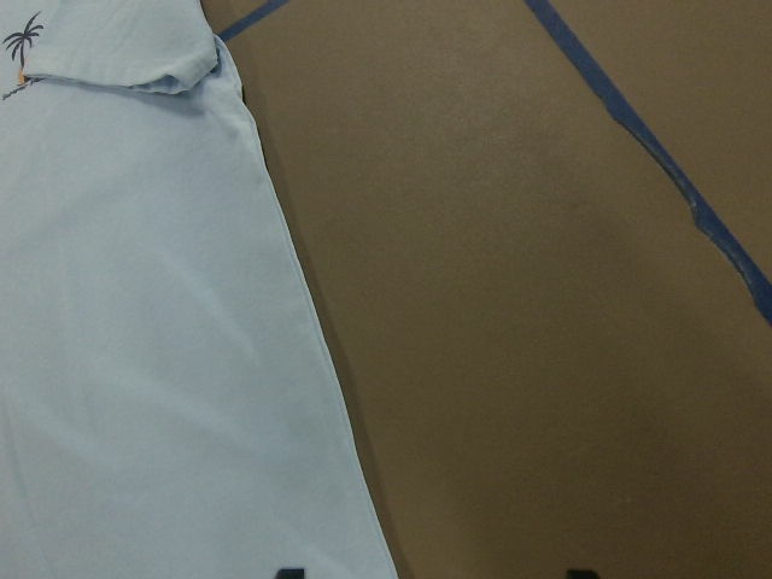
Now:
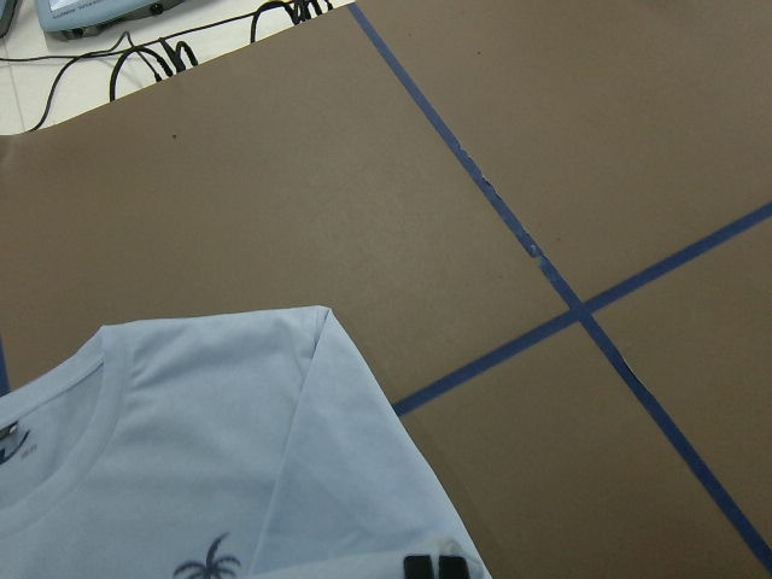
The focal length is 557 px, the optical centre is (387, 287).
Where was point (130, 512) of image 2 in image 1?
[17, 135]
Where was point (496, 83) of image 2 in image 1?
out of view
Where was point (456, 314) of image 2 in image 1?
out of view
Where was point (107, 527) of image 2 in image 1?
out of view
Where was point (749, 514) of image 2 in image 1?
[598, 56]
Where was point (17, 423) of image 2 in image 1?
out of view
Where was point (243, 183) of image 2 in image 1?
out of view
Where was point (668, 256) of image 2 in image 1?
out of view
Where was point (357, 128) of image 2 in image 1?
out of view
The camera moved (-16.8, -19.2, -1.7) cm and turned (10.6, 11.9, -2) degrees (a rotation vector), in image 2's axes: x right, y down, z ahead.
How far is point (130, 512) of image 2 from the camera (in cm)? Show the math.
Match in image 1: (17, 135)
Lens distortion: small
With the camera's turn undone = (17, 135) rotated by (-10.6, -11.9, 2) degrees = (-154, 208)
Disparity in y = 208 − 512 = -304 px
Pixels from centre = 208 − 287 = -79 px
Depth = (focal length × move down − pixels from centre × move ahead) ÷ disparity = (557 × (-19.2) − (-79) × (-1.7)) ÷ (-304) = (-10694.4 − 134.3) ÷ (-304) = -10828.7 ÷ (-304) = 35.6 cm
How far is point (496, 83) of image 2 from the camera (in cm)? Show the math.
Match in image 1: out of view, so can't triangulate
Depth by eye ≈ 51.0 cm
